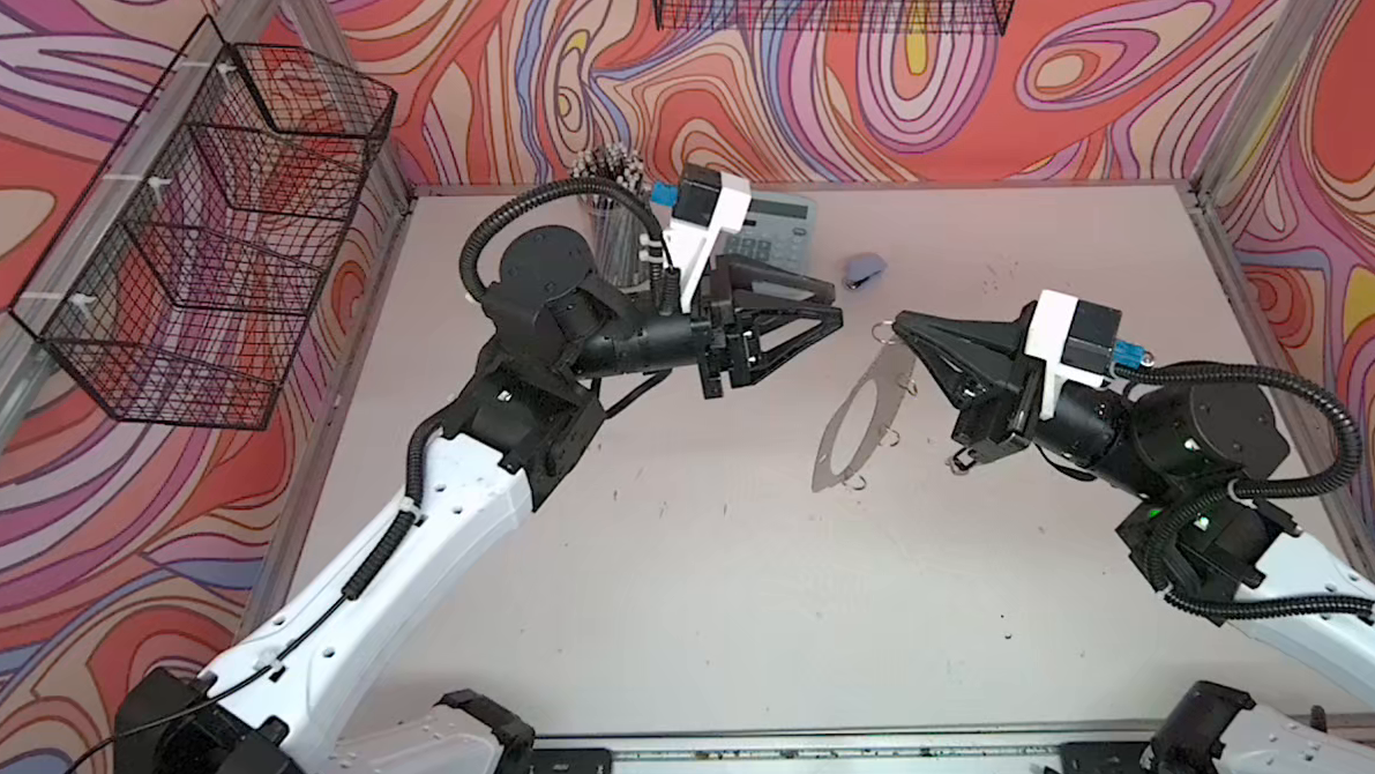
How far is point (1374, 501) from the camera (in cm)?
96.2
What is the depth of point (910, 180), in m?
1.286
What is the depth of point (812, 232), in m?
1.174
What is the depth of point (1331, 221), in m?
1.018
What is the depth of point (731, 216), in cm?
54.8
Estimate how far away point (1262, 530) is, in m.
0.545
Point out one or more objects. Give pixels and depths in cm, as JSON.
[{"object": "small blue stapler", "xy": [873, 265], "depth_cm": 113.7}]
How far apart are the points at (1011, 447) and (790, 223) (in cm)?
67.0
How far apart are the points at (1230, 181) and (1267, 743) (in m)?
0.852
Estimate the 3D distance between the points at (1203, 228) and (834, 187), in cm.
54.2
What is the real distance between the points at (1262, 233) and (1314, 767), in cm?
76.2
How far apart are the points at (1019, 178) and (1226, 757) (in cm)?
82.9
